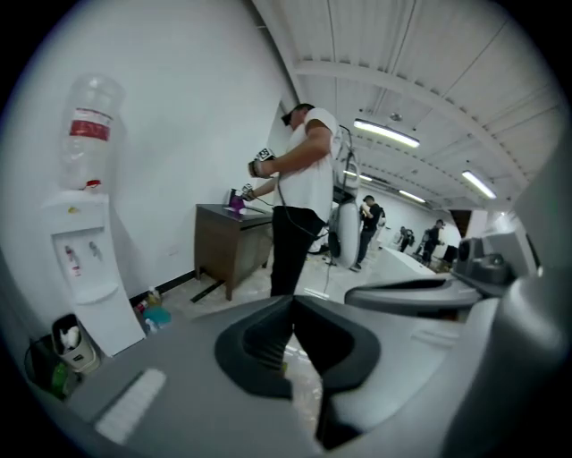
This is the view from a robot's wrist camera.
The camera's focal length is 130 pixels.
(1) What's the camera's distance to the spot at pixel 224,200?
A: 76.8 centimeters
B: 127.1 centimeters
Solution: B
(2) Tell me the distance between the camera and the spot at pixel 228,149.
A: 72.2 centimeters
B: 162.5 centimeters
C: 48.2 centimeters
D: 108.3 centimeters
Solution: D
(3) What's nearer the camera in this picture, the spot at pixel 164,211 or the spot at pixel 269,134?
A: the spot at pixel 164,211
B: the spot at pixel 269,134
Solution: A
(4) From this vantage point, how far off is the spot at pixel 374,267?
A: 127.7 centimeters
B: 214.1 centimeters
C: 358.9 centimeters
Solution: B
(5) Does the camera see the spot at pixel 320,217 from a shorter distance than the spot at pixel 208,161?
A: Yes
B: No
Solution: A
(6) How far is the spot at pixel 164,211 located from the spot at pixel 374,267?
A: 291.3 centimeters
B: 524.9 centimeters
Solution: A
